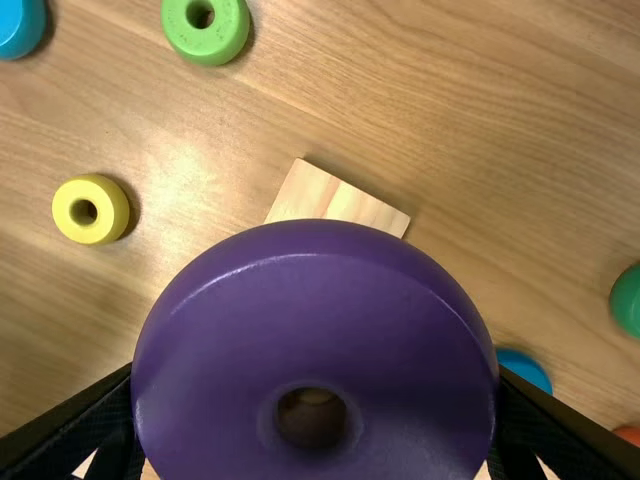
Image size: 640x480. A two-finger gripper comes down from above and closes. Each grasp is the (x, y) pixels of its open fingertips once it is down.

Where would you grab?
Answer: [[85, 160], [112, 256]]

